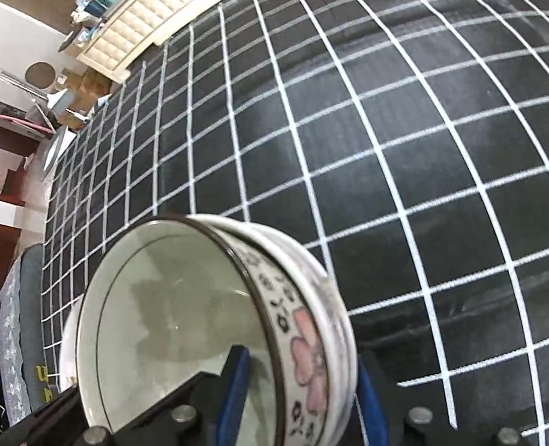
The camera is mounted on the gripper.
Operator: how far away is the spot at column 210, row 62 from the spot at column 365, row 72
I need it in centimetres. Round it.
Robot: approx 18cm
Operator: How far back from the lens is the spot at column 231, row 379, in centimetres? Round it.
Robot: Around 9cm.
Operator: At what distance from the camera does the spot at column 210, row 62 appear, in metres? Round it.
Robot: Estimated at 0.30m.
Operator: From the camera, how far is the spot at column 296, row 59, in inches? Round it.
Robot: Close to 9in.
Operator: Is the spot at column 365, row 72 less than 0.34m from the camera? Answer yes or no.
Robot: Yes
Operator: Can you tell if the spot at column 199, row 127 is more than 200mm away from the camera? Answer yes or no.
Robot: Yes
